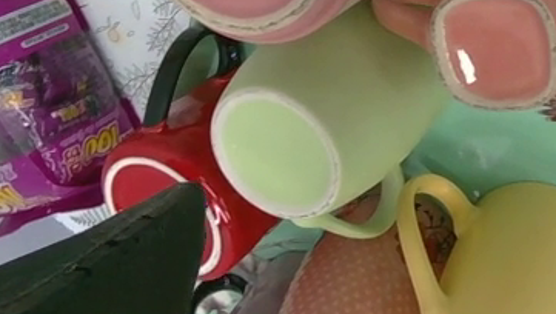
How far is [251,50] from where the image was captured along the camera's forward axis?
369mm

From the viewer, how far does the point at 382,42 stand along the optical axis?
0.852ft

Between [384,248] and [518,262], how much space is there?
71mm

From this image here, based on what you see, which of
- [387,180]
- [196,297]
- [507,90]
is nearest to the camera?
[507,90]

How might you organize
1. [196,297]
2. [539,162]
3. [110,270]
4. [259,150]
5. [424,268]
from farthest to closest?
[196,297], [539,162], [424,268], [259,150], [110,270]

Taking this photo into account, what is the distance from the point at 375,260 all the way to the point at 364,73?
0.111m

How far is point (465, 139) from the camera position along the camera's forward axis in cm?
32.5

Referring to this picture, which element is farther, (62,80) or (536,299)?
(62,80)

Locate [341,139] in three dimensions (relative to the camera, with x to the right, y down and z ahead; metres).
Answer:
(0.023, -0.006, 0.239)

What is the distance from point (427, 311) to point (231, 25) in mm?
145

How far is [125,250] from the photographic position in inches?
4.49

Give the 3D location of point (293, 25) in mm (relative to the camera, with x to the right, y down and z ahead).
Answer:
(5, -40, 203)

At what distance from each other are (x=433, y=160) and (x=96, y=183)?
20.5cm

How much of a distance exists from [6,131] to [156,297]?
0.311 meters

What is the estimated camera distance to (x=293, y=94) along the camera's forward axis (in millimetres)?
238

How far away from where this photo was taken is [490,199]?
0.324 metres

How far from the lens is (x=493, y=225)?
12.00 inches

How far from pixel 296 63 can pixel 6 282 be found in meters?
0.164

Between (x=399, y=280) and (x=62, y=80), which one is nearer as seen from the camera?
(x=399, y=280)

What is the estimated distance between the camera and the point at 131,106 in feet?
1.474

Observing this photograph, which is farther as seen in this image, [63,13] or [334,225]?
[63,13]

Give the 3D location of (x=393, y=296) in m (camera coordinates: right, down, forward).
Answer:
(0.055, 0.066, 0.314)

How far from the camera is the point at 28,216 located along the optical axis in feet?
1.509
